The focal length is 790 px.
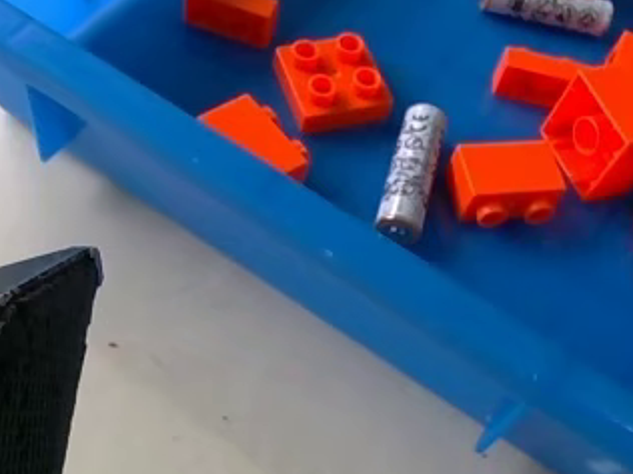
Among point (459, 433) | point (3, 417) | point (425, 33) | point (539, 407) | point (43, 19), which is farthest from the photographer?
point (425, 33)

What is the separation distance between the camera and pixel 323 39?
0.267 m

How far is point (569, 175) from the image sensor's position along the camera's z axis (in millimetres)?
247

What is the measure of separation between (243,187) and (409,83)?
0.366 feet

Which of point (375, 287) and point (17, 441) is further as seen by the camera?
point (375, 287)

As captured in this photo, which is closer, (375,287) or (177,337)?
(375,287)

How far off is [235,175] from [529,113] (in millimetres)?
131

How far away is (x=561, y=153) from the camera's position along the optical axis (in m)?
0.251

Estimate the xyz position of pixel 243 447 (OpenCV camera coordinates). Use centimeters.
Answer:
(-1.8, 5.1, 19.4)

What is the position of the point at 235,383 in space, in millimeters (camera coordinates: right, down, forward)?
(-21, 37, 203)

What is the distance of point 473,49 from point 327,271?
0.140 m

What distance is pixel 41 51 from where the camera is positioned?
0.584 ft

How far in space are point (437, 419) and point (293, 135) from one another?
0.312ft

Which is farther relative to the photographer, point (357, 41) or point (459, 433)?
point (357, 41)

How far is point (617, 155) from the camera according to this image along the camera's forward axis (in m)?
0.229

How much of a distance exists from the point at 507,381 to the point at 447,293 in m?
0.021

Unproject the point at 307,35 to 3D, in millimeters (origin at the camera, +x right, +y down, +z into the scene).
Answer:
(-3, -69, 266)

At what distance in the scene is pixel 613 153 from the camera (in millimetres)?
237

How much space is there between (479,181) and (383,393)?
0.219 feet

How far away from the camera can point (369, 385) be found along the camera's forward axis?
20.9cm

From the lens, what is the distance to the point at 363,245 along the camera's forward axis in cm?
16.6

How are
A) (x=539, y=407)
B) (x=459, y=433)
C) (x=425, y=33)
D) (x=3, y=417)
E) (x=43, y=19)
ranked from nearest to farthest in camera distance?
1. (x=3, y=417)
2. (x=539, y=407)
3. (x=459, y=433)
4. (x=43, y=19)
5. (x=425, y=33)

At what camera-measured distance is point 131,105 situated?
17.4cm
